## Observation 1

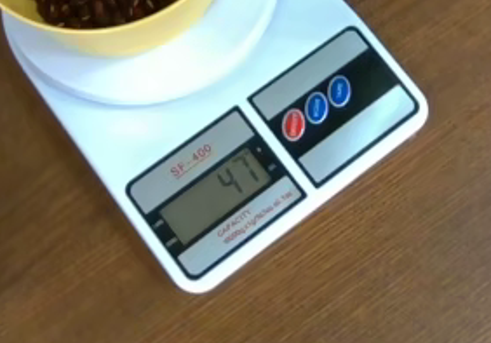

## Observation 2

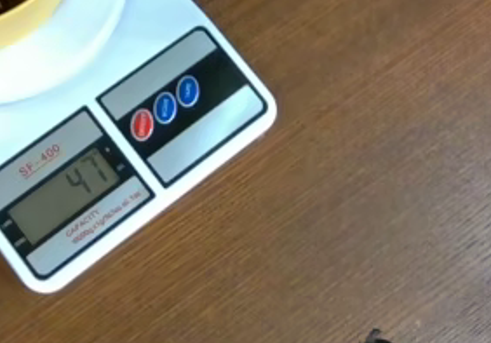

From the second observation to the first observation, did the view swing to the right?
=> no
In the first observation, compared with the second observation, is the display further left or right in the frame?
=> right
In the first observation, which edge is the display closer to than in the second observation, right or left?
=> right
